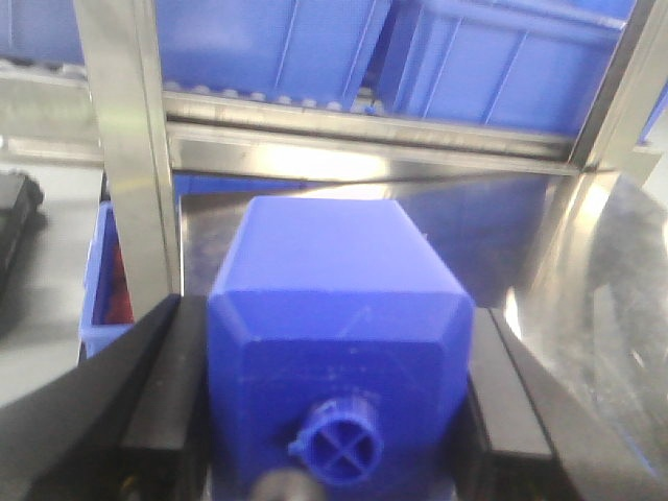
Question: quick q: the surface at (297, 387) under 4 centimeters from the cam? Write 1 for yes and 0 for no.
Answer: 0

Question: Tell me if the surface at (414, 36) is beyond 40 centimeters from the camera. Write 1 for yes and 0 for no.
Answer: 1

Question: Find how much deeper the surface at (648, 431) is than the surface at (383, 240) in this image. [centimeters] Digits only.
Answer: 28.1

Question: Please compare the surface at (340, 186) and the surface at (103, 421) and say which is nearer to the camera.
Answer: surface at (103, 421)

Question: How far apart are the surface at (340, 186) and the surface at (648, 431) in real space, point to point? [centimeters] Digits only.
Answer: 38.9

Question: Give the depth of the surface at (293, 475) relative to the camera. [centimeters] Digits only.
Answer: 8.3

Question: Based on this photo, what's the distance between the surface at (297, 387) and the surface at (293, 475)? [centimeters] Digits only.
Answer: 1.6

